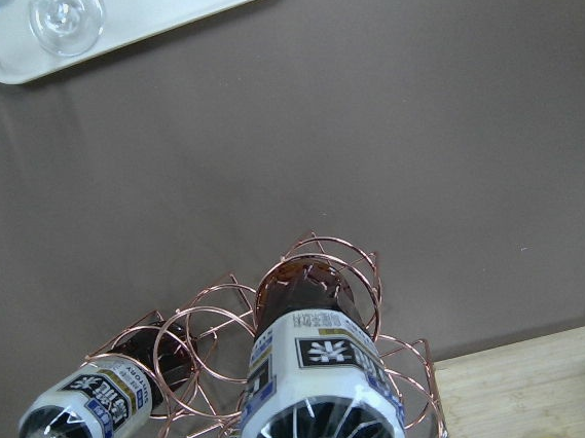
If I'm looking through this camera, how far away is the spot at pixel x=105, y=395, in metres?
Estimated at 0.307 metres.
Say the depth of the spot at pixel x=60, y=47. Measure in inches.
17.1 inches or so.
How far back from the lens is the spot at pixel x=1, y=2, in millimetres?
Roughly 311 millimetres from the viewpoint.
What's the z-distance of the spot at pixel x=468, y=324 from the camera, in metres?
0.463 metres.
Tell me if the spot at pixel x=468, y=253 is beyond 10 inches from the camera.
Yes
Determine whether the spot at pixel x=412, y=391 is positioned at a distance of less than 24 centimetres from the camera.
No
